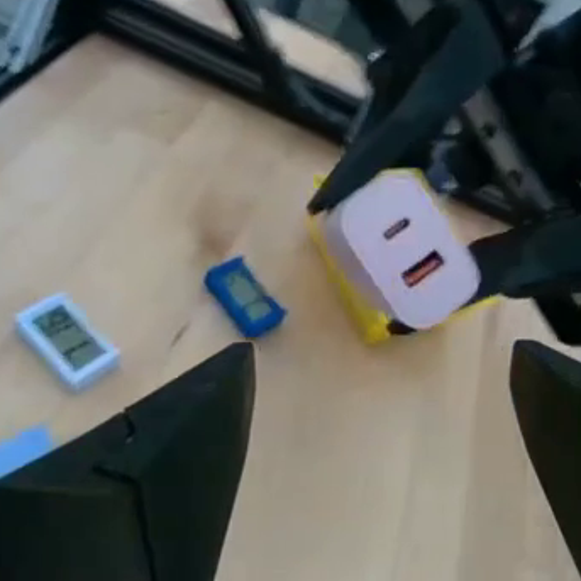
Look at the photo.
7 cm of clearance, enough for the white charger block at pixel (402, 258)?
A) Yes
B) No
A) Yes
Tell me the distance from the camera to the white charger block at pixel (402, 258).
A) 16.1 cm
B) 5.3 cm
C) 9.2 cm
A) 16.1 cm
